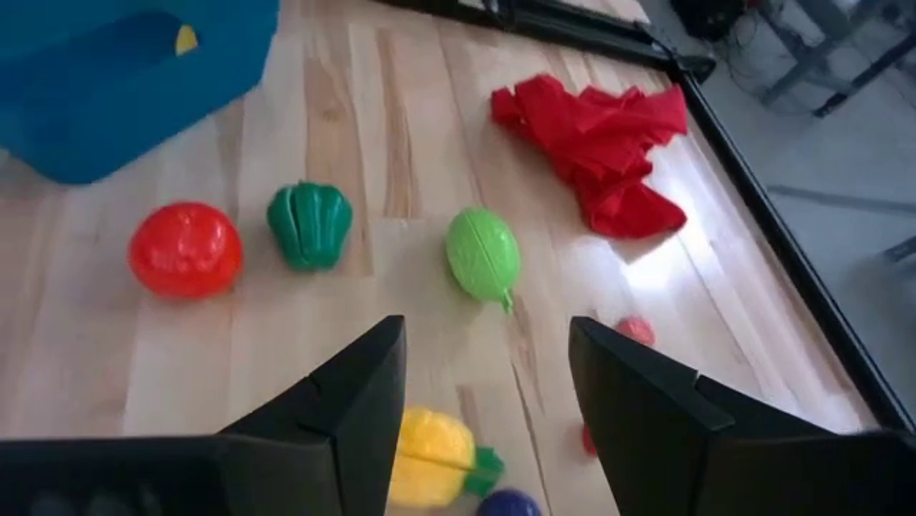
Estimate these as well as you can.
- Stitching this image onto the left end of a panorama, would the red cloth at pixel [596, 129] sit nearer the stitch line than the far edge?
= yes
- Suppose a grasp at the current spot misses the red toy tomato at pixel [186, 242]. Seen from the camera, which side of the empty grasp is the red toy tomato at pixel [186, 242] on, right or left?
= left
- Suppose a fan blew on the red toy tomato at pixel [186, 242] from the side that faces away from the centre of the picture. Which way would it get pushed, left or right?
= right
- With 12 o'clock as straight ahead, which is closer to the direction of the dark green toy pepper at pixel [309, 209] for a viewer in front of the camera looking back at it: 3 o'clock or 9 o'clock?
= 3 o'clock
